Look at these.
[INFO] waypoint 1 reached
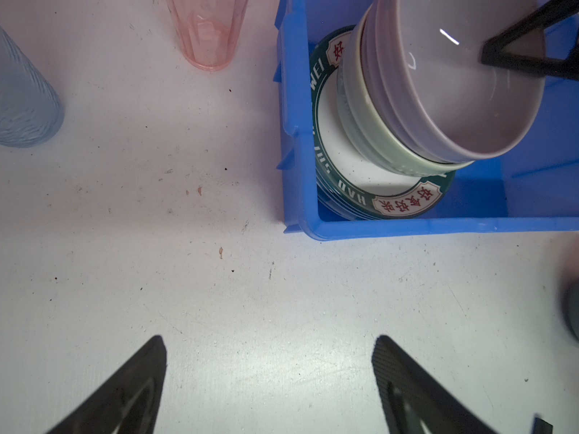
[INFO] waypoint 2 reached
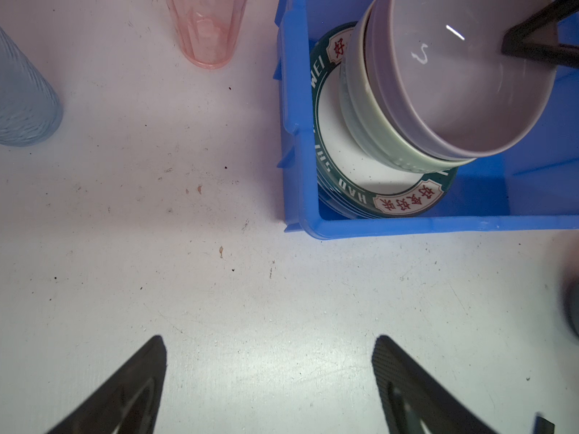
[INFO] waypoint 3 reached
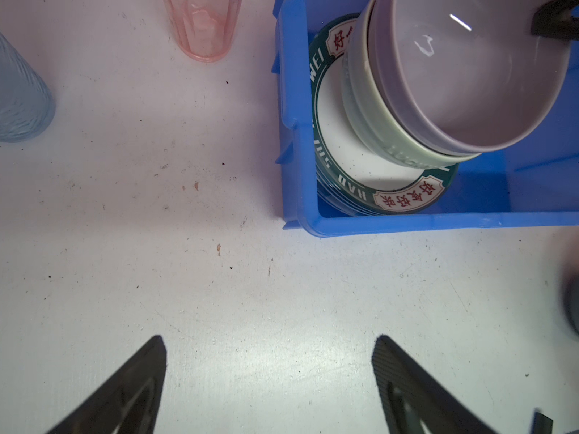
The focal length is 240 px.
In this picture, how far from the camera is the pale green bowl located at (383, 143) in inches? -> 7.8 inches
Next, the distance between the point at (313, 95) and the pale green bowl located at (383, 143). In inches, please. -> 3.4 inches
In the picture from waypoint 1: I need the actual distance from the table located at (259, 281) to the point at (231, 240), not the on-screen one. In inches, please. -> 2.0 inches
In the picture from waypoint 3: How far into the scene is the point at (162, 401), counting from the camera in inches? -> 8.4 inches
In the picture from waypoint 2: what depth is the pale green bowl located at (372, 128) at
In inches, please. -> 7.8 inches
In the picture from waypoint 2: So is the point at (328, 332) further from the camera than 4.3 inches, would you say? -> yes
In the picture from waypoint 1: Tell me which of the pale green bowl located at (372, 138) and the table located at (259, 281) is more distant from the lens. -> the table
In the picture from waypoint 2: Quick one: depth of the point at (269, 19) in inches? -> 11.4 inches
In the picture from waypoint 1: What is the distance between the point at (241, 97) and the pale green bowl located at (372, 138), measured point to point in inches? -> 6.1 inches
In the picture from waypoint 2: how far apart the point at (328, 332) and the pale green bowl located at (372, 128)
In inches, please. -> 7.8 inches
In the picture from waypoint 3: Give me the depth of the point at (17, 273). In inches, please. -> 7.4 inches
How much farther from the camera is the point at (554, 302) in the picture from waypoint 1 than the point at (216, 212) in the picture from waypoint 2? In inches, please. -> 5.5 inches
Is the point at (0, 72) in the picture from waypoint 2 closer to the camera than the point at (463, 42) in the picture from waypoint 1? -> yes
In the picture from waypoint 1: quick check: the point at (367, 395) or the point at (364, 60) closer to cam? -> the point at (364, 60)
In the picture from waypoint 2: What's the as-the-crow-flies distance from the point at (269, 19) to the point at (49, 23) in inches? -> 8.9 inches
